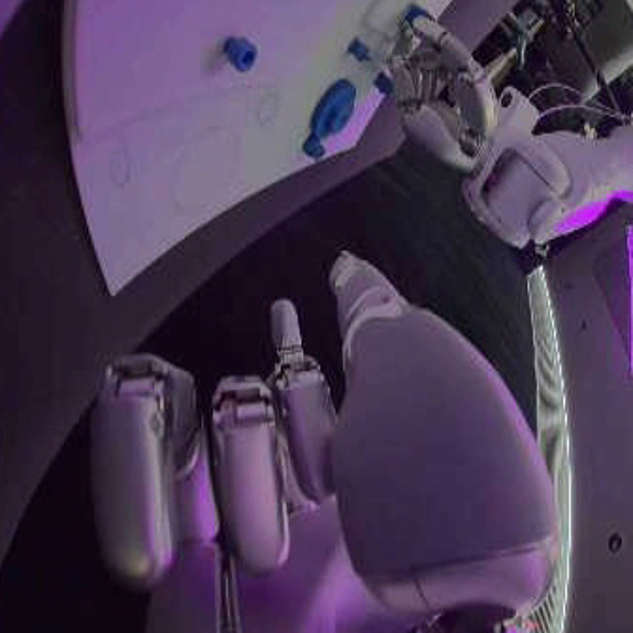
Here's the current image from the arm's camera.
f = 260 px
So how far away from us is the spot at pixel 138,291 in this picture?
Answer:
8.2 inches
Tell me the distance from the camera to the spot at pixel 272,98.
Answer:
7.1 inches
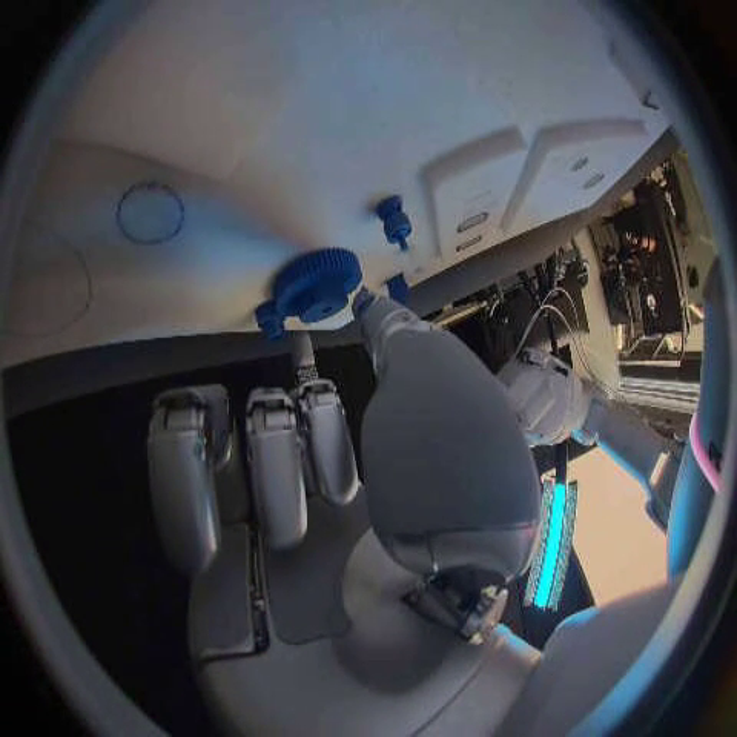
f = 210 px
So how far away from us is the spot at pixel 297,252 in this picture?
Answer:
4.0 inches
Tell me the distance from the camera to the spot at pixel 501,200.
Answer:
4.0 inches
